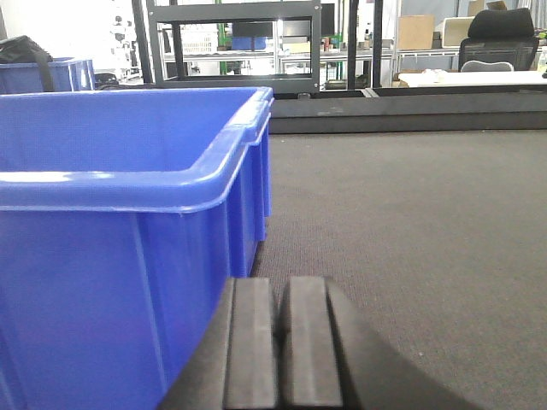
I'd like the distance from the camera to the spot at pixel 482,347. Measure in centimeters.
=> 33.2 centimeters
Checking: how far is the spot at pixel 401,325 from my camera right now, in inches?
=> 14.1 inches
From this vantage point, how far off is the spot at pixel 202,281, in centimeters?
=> 22.8 centimeters
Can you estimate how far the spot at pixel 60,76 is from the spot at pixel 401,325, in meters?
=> 1.508 meters
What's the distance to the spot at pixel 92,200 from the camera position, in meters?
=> 0.197 meters
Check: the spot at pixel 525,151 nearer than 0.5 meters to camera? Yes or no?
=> no
